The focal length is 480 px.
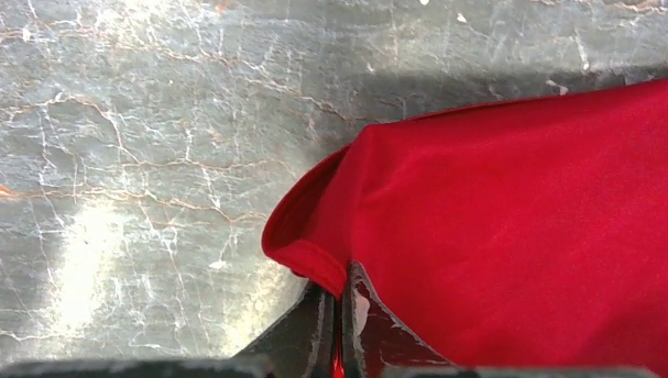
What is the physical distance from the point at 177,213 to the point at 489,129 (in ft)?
0.400

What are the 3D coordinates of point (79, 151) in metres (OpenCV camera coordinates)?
(-0.090, -0.013, 0.171)

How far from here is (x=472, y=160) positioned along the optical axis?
17.3 centimetres

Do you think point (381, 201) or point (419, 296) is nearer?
point (381, 201)

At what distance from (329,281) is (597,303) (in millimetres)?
157

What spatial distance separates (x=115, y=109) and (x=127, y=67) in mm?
16

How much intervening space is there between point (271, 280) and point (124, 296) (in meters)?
0.066

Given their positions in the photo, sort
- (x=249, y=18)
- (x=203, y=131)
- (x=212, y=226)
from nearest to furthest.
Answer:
(x=249, y=18), (x=203, y=131), (x=212, y=226)

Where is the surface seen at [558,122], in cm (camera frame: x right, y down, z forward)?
(7.9, -2.3, 16.6)

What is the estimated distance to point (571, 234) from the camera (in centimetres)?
19.8

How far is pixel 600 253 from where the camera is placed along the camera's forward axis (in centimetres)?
20.3

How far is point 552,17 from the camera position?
0.502ft

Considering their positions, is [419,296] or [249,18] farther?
[419,296]

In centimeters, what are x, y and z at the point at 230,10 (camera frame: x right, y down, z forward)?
(-3.1, -5.4, 14.7)

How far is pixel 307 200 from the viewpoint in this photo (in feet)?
0.582

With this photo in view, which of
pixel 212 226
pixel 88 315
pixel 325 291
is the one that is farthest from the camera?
pixel 88 315

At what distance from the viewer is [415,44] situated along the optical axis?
0.156 meters

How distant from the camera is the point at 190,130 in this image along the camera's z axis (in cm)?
16.9

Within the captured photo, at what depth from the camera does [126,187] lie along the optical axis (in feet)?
0.591

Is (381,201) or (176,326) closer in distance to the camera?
(381,201)

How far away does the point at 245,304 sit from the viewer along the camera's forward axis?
0.717ft

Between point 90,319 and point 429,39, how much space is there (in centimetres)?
19.1
